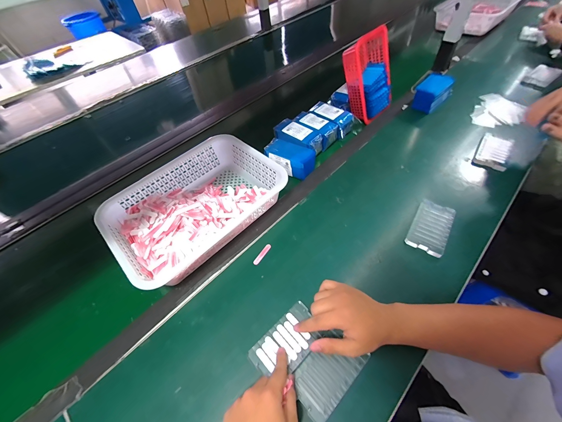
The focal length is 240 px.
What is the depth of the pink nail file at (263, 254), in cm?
49.4
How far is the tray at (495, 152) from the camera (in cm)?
61.8
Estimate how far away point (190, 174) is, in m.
0.504
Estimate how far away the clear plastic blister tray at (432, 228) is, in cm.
49.7
